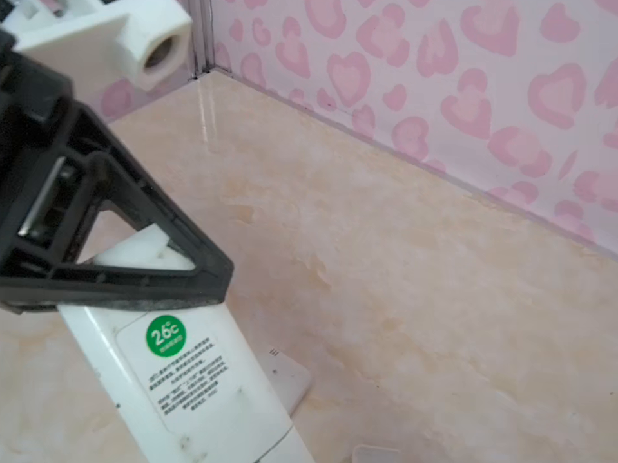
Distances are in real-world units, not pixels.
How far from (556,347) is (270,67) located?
1.832 ft

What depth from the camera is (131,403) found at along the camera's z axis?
0.491ft

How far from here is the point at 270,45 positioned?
71.0 cm

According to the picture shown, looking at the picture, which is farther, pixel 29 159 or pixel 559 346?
pixel 559 346

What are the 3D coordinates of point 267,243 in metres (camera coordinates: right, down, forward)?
(-0.047, 0.014, 0.484)

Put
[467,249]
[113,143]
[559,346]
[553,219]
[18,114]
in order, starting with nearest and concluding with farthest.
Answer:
[18,114], [113,143], [559,346], [467,249], [553,219]

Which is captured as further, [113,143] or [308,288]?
[308,288]

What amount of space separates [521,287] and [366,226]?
0.17m

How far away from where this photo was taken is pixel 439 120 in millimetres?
599

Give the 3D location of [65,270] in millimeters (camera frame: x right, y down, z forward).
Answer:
(-80, 12, 137)

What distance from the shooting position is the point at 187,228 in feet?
0.55

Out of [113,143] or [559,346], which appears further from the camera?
[559,346]

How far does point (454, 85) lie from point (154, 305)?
0.51m

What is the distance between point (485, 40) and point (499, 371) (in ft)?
1.14

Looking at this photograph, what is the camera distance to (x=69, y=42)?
0.544ft

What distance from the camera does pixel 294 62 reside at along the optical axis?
27.39 inches

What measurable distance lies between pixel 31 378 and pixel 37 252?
11.48 inches

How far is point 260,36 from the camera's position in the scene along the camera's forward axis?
2.341 ft

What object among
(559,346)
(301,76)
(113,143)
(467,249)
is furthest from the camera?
(301,76)

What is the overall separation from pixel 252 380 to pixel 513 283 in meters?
0.39

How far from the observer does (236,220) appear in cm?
50.5

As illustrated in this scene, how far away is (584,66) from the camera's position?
0.48 meters

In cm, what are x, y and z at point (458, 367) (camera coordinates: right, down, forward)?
(13.6, 11.8, 39.7)
